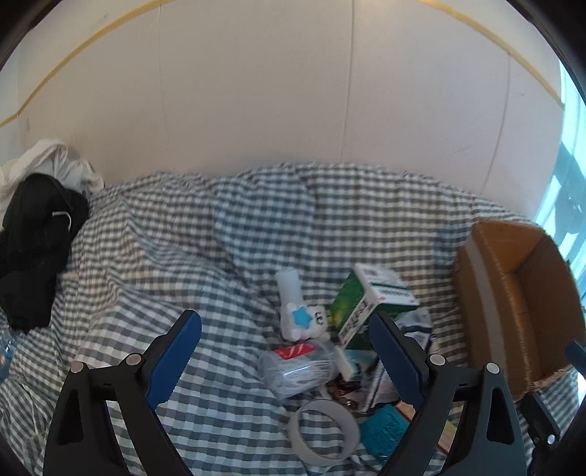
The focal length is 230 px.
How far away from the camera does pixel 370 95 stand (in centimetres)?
33.3

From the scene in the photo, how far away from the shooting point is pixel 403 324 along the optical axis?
20.9 cm

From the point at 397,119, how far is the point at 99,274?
628mm

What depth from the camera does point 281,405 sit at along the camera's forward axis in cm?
20.5

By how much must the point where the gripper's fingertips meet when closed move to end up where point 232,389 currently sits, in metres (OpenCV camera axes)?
(-0.051, 0.101, 0.054)

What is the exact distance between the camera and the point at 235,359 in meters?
0.218

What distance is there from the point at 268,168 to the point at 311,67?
219mm

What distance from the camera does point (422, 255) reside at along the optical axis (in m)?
0.369

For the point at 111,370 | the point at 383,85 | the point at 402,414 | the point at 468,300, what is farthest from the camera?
the point at 383,85

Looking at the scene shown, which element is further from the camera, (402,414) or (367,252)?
(367,252)

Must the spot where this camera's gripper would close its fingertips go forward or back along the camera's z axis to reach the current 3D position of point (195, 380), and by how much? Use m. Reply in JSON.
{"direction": "forward", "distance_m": 0.043}

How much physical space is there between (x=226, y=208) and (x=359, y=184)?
0.237 metres

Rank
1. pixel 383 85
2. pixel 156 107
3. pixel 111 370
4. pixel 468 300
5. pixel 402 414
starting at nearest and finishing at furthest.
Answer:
pixel 111 370 < pixel 402 414 < pixel 468 300 < pixel 383 85 < pixel 156 107

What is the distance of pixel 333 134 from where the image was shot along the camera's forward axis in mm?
398

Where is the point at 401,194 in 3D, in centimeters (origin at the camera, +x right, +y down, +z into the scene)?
(21.7, -10.3, 37.1)

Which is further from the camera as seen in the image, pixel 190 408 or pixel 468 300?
pixel 468 300

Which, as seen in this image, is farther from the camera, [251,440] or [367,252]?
[367,252]

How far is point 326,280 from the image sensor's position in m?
0.372

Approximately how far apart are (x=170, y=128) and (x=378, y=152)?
1.491 ft

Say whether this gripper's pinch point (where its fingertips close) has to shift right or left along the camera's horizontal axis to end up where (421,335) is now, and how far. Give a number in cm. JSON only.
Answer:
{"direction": "right", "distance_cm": 15.9}

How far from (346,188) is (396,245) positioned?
140 mm

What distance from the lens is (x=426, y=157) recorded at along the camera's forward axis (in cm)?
39.5

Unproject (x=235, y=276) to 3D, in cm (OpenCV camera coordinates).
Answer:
(-8.0, 4.2, 35.6)

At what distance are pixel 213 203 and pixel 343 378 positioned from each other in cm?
32.3

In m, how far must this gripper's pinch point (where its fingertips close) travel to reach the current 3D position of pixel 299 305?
0.192

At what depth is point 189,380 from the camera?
6.74 inches

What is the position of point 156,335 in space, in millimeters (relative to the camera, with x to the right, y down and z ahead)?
(-135, 89, 197)
